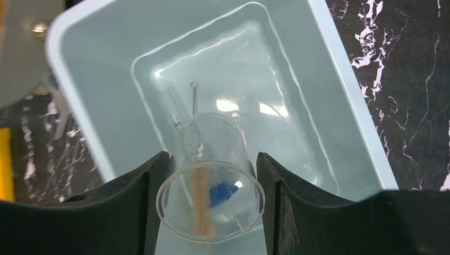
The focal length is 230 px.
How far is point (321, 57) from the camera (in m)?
0.180
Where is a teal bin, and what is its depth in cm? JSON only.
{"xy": [257, 50], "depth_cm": 30.4}
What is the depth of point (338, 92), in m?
0.178
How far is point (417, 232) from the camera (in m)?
0.031
